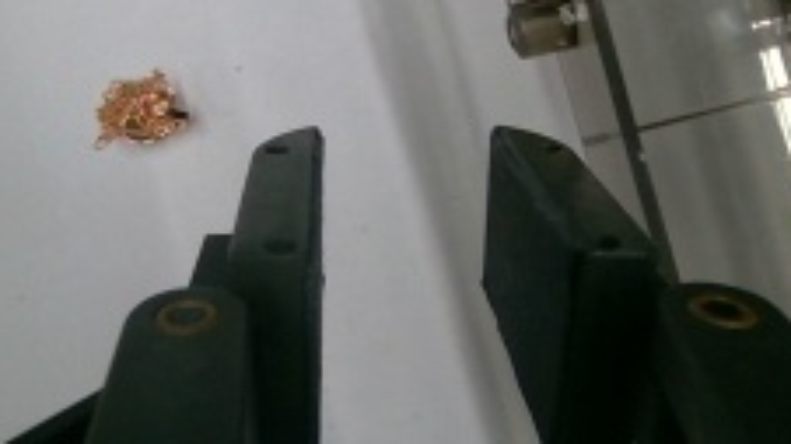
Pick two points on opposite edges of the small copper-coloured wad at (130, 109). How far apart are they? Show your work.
Actual size ≈ 1.9 cm
Edges: (99, 113), (176, 104)
Size in pixels = √((176 − 99)² + (113 − 104)²) = 78 px
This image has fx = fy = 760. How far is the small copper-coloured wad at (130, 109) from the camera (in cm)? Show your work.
Depth = focal length × actual size / size in pixels = 760 × 1.9 / 78 = 18.5 cm
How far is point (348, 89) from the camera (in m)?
0.19
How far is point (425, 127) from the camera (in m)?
0.19
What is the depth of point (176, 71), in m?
0.19
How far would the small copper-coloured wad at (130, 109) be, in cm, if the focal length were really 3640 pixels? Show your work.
Depth = focal length × actual size / size in pixels = 3640 × 1.9 / 78 = 88.7 cm
